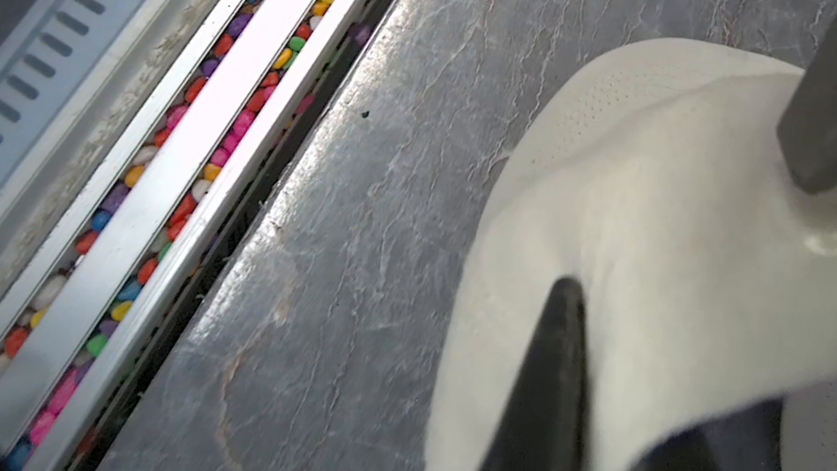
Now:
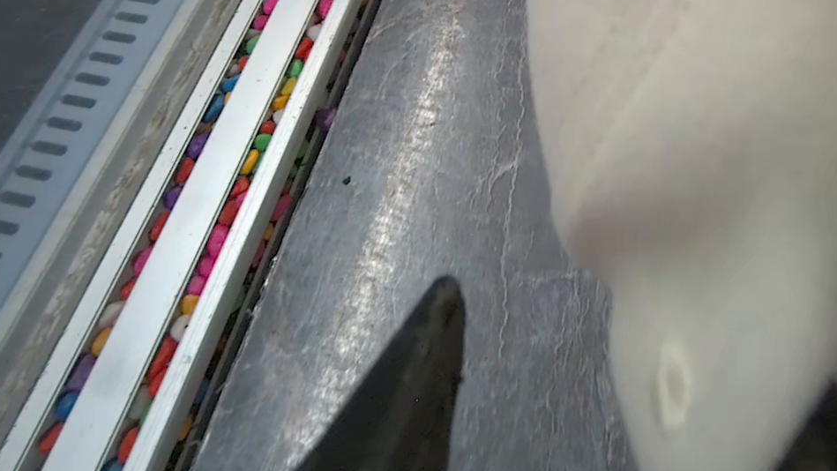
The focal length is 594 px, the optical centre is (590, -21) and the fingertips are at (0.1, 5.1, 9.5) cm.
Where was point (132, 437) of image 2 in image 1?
[152, 266]
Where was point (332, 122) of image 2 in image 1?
[364, 47]
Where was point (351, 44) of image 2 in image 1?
out of view
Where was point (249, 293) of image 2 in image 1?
[263, 179]
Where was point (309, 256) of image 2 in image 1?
[319, 172]
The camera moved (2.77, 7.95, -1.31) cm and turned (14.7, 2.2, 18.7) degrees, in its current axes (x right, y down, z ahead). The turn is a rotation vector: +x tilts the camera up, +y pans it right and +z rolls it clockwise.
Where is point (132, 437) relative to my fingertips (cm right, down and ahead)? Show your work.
Same point in image 1: (152, 266)
Lens distortion: small
Without the rotation = (152, 266) rotated by (-14.7, -2.2, -18.7) degrees = (186, 675)
Disparity in y = 675 − 437 = 238 px
Pixels from centre = 675 − (-21) = 696 px
Depth = (focal length × move down − pixels from centre × move ahead) / disparity = (594 × 7.95 − 696 × (-1.31)) / 238 = (4722.3 − (-911.76)) / 238 = 5634.06 / 238 = 23.7 cm
Right of the camera ≈ -18.3 cm
Down from the camera ≈ 17.1 cm
Offset = (right, down, depth) − fingertips = (-18.3, 17.1, 23.7) − (0.1, 5.1, 9.5) = (-18.4, 12.0, 14.2) cm
Between the fingers? no
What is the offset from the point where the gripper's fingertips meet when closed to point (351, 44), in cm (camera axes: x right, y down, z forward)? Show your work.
Same point in image 1: out of view, so can't triangulate
Depth ≈ 31.0 cm
Right of the camera ≈ -12.5 cm
Down from the camera ≈ 3.2 cm
Offset = (right, down, depth) − fingertips = (-12.5, 3.2, 31.0) − (0.1, 5.1, 9.5) = (-12.6, -1.9, 21.5) cm
Between the fingers? no
